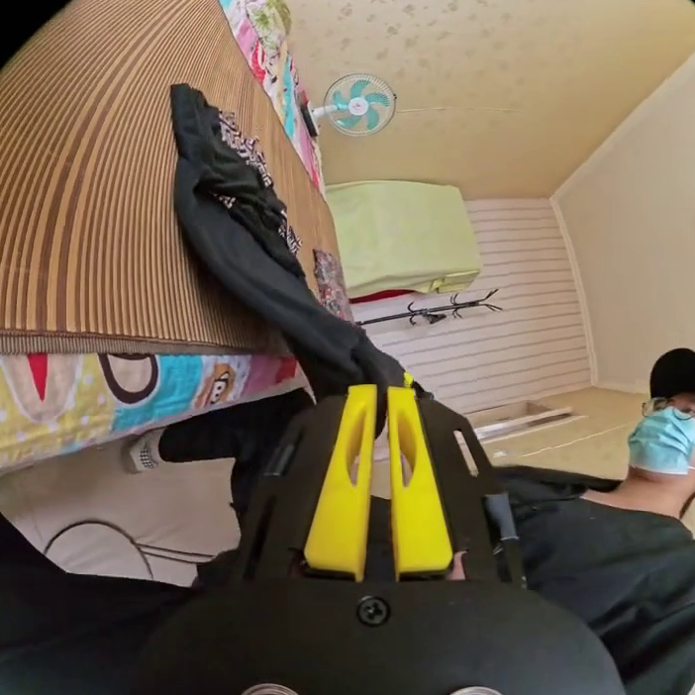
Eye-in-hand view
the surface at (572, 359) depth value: 2.52 metres.
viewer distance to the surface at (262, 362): 0.51 metres.
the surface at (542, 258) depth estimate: 2.64 metres.
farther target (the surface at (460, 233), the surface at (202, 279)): The surface at (460, 233).
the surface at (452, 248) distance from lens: 2.46 metres.
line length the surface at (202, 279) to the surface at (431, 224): 2.53 metres.
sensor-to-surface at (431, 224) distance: 2.46 metres.
